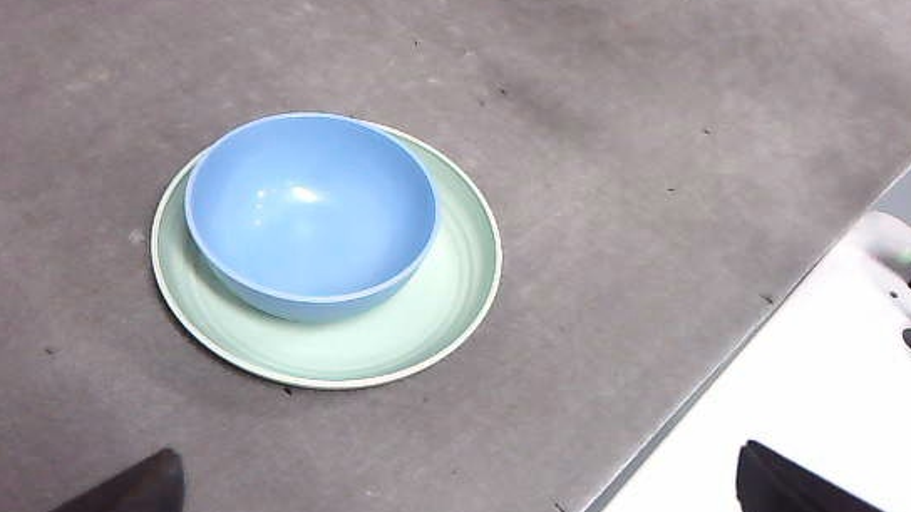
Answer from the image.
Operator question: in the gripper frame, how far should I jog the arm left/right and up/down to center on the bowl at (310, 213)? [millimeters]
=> The alignment correction needed for the bowl at (310, 213) in gripper coordinates is 96 mm to the left and 54 mm down.
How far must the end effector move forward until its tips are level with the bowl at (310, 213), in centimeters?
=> Roughly 35.3 cm ahead of the tips.
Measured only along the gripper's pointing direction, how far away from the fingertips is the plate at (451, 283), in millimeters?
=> That'd be 326 mm.
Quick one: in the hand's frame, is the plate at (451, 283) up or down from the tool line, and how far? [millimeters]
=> In the gripper frame, the vertical correction needed to align with the plate at (451, 283) is 90 mm down.
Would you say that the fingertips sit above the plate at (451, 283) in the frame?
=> No.
